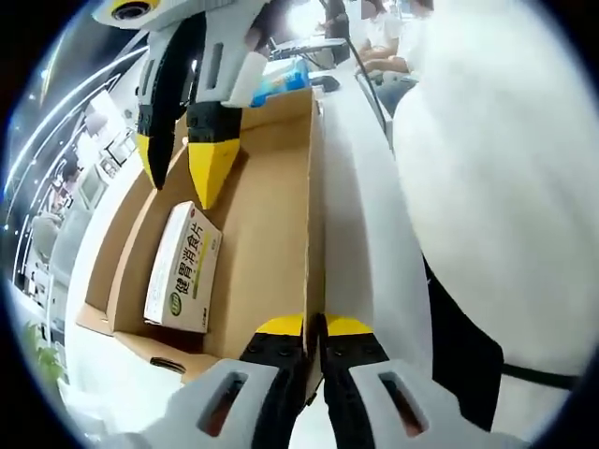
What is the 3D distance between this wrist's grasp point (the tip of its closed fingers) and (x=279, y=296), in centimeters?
5.1

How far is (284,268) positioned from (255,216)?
76 mm

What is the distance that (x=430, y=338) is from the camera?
0.406ft

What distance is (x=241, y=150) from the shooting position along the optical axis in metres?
0.288

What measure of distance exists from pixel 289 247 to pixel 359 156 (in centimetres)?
15.5

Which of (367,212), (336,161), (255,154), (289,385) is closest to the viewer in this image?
(289,385)

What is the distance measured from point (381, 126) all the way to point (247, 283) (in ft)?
0.991

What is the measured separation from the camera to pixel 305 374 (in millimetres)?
68

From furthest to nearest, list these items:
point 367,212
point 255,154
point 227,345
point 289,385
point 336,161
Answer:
1. point 255,154
2. point 336,161
3. point 367,212
4. point 227,345
5. point 289,385

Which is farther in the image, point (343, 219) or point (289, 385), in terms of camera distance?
point (343, 219)

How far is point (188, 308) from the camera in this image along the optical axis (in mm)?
144

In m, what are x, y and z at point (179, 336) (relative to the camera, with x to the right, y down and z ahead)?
(-0.132, 0.110, 0.148)

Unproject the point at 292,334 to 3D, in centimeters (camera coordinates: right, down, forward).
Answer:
(-0.8, 4.9, 8.2)

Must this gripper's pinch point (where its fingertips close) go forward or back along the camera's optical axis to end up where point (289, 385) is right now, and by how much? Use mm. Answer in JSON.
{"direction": "back", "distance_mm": 71}

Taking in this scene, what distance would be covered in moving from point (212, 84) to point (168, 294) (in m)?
0.150

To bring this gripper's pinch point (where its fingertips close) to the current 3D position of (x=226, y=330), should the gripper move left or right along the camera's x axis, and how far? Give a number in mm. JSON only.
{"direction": "left", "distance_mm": 75}

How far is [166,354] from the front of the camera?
0.275ft

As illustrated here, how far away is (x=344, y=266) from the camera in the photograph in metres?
0.177

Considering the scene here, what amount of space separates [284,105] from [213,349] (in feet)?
0.972

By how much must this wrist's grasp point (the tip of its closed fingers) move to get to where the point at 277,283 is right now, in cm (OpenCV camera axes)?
(-2.6, 0.0, 5.1)

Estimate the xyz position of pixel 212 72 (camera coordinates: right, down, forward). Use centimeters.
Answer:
(-4.8, -7.7, 6.6)

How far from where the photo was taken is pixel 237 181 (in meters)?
0.268

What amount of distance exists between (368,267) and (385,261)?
0.056 ft

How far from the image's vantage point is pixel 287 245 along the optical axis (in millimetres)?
195

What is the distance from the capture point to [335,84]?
0.393 meters

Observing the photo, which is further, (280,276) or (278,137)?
(278,137)

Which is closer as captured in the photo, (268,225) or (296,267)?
(296,267)
